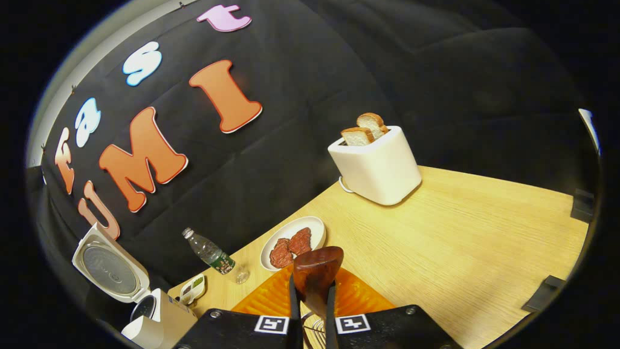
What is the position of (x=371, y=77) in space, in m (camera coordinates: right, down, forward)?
(0.247, -0.440, 0.656)

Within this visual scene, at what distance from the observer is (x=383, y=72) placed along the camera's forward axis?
0.585 metres

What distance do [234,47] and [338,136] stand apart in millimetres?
545

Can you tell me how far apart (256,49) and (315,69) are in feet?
0.771

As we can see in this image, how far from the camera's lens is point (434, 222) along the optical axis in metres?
0.247

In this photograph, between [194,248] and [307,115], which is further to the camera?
[307,115]

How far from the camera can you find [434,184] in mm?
317

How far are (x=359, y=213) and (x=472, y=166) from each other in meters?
0.481

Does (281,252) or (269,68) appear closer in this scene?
(281,252)

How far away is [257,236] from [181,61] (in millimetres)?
789

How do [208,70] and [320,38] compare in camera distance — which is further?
[320,38]

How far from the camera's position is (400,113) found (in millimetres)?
649

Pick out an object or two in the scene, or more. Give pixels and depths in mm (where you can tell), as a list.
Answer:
- white toaster [377,164]: 308 mm
- wooden spoon [317,270]: 91 mm
- plastic bottle [211,255]: 380 mm
- wire chopstick holder [314,328]
- wooden table [465,240]: 180 mm
- rice cooker [157,319]

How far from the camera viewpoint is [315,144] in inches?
25.52

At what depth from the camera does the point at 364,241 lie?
31.6cm

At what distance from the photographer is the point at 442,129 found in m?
0.533

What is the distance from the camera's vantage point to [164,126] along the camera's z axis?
0.496 meters

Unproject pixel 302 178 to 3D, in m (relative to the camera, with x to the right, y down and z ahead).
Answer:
(-0.026, 0.014, 0.655)
